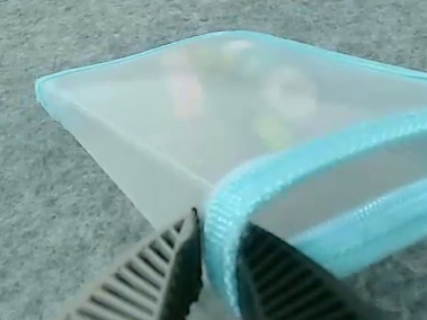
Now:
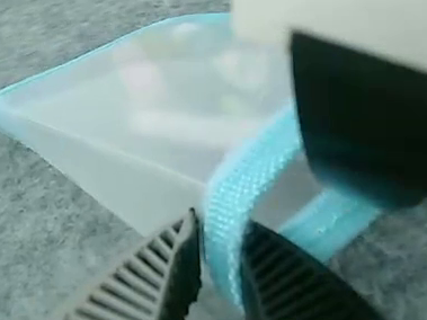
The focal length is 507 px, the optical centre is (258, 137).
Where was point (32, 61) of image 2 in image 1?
[65, 70]
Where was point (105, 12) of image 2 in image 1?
[136, 24]
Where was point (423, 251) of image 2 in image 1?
out of view
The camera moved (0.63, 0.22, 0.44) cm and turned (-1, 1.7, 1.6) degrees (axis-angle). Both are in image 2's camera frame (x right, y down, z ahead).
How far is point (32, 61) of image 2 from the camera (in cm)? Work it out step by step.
Match in image 1: (65, 70)
Lens distortion: small
With the camera's turn undone = (65, 70) rotated by (1, -1.7, -1.6) degrees = (45, 66)
Disparity in x = 45 - 32 = 13 px
Pixels from centre = 45 - 258 = -213 px
Depth = (focal length * move right - pixels from centre * move ahead) / disparity = (507 * 0.63 - (-213) * 0.44) / 13 = (319.41 - (-93.72)) / 13 = 413.13 / 13 = 31.8 cm
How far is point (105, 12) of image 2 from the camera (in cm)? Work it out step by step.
Match in image 1: (136, 24)
Lens distortion: small
With the camera's turn undone = (136, 24) rotated by (1, -1.7, -1.6) degrees = (116, 17)
Disparity in x = 116 - 105 = 11 px
Pixels from centre = 116 - 258 = -142 px
Depth = (focal length * move right - pixels from centre * move ahead) / disparity = (507 * 0.63 - (-142) * 0.44) / 11 = (319.41 - (-62.48)) / 11 = 381.89 / 11 = 34.7 cm
